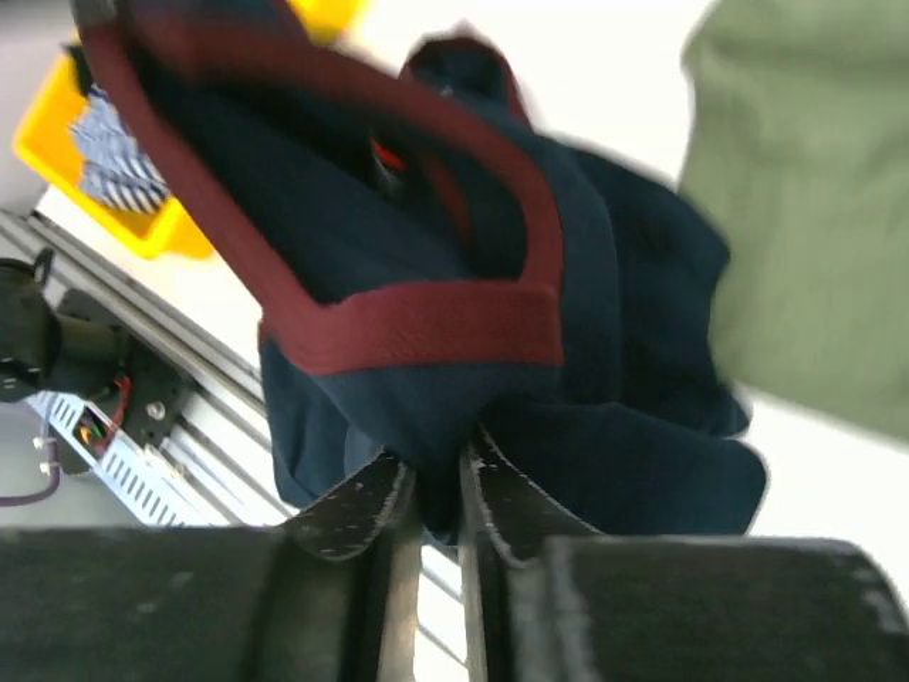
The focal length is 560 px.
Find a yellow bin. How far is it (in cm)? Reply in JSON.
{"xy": [43, 142], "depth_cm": 52.1}
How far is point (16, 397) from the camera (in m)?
0.412
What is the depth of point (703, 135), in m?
0.330
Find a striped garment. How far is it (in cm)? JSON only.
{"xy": [121, 178], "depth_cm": 46.1}
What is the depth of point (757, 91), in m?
0.306
